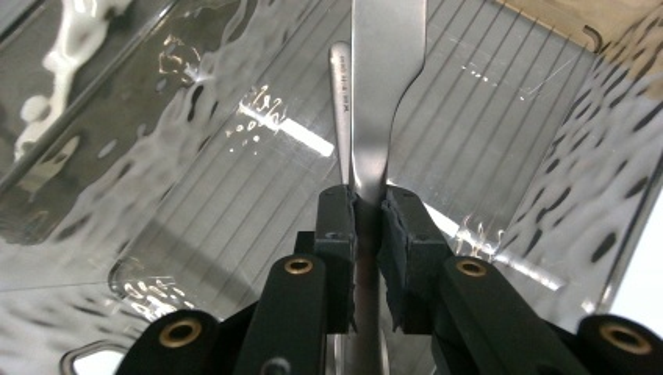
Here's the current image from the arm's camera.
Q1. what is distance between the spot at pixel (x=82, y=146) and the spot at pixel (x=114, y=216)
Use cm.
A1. 4.5 cm

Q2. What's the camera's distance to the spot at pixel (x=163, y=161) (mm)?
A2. 149 mm

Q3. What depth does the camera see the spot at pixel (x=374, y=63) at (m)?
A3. 0.095 m

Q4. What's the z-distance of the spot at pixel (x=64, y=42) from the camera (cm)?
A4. 11.2 cm

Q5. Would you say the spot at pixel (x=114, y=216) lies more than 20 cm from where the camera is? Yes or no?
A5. No

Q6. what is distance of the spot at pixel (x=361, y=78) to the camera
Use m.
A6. 0.096 m

